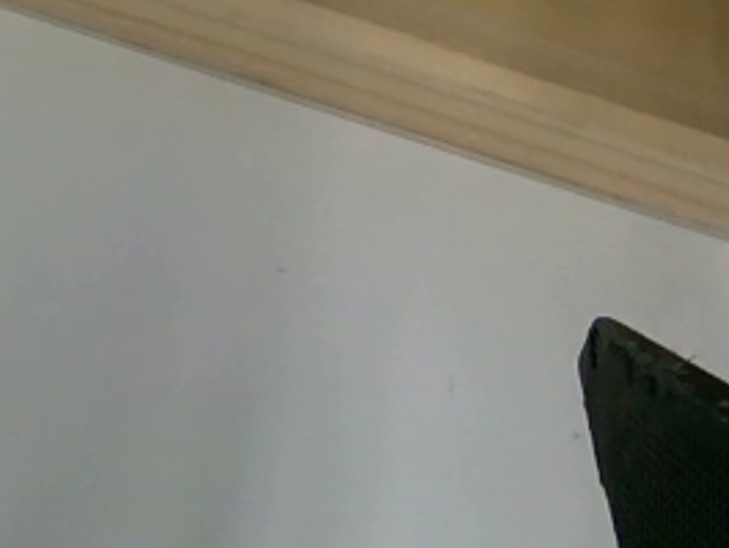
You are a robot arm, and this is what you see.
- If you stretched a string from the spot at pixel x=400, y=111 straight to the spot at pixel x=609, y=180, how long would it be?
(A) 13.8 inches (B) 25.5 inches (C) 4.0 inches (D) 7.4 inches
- (C) 4.0 inches
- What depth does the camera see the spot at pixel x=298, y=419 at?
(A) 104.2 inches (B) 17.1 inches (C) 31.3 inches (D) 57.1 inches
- (B) 17.1 inches
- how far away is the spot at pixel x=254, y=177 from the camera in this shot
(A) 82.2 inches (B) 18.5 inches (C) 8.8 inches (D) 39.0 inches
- (B) 18.5 inches
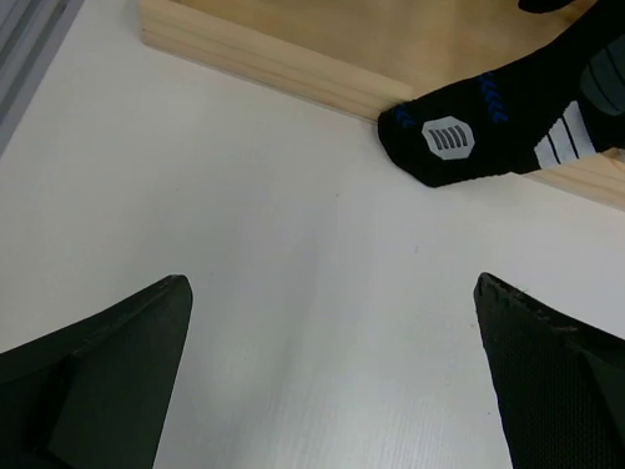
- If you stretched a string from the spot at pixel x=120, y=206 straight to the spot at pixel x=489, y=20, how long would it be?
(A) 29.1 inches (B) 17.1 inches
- (B) 17.1 inches
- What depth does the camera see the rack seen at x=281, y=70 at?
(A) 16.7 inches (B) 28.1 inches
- (A) 16.7 inches
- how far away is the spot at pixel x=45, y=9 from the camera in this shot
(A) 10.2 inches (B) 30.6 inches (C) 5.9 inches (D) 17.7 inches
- (D) 17.7 inches
